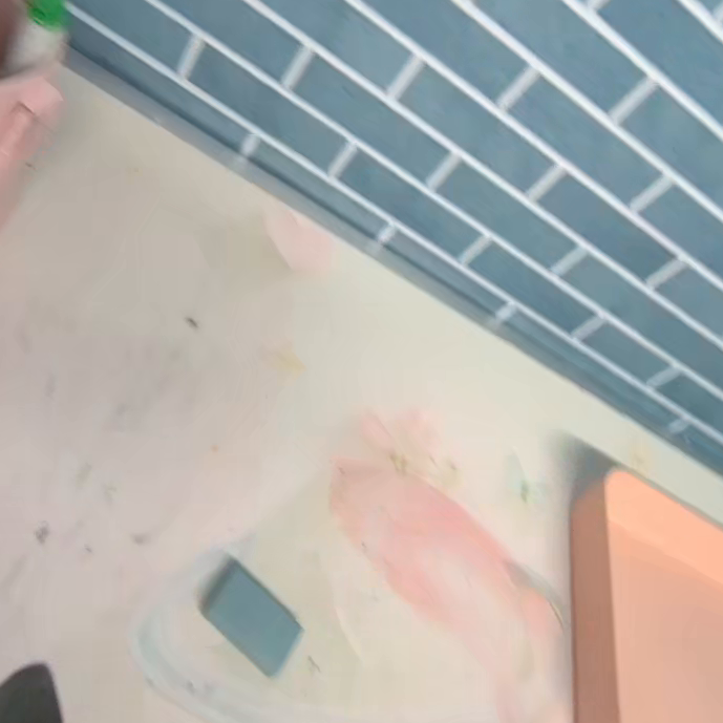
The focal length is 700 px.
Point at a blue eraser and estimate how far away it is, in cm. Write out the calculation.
Position in the image: (242, 609)
Endpoints: (212, 580), (289, 654)
Span in pixels = √((289 - 212)² + (654 - 580)²) = 107 px
Real span ≈ 5.1 cm
Distance = focal length · real span / span in pixels = 700 · 5.1 / 107 = 33.4 cm
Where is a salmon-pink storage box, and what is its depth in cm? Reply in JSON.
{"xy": [690, 609], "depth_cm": 53.5}
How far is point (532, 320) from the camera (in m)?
0.620
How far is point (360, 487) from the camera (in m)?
0.420
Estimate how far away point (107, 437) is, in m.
0.349
